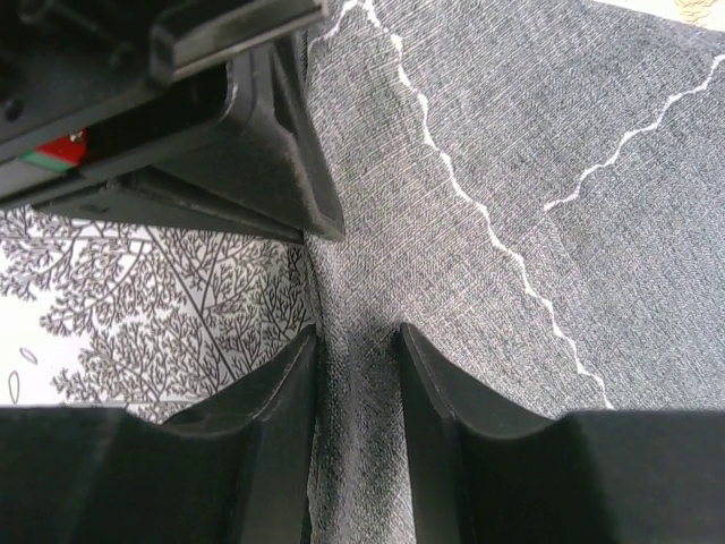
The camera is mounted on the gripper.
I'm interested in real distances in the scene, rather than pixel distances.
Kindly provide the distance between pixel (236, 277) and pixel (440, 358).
0.073 metres
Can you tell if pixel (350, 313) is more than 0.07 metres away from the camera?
yes
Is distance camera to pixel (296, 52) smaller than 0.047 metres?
no
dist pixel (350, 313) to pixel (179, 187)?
0.076 metres
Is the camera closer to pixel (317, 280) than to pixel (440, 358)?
no
